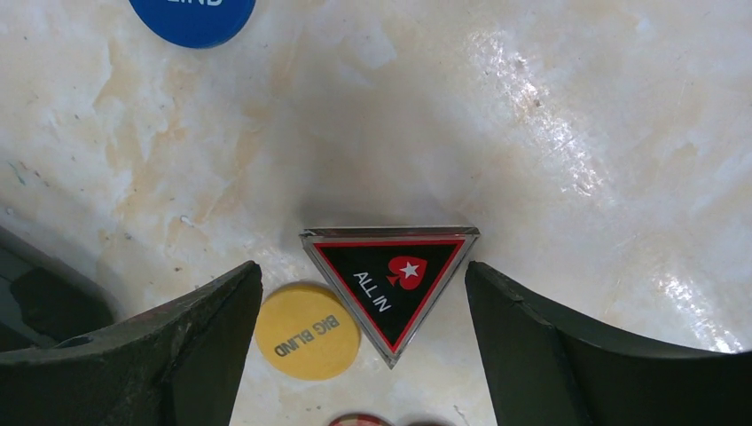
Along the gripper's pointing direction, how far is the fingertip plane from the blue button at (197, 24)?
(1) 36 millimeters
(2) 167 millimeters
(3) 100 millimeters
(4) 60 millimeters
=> 4
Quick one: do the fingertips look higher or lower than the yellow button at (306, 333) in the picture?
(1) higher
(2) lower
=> 1
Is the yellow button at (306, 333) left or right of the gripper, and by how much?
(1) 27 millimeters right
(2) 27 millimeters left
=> 2
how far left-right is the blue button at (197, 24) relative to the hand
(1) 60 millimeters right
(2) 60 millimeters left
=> 2
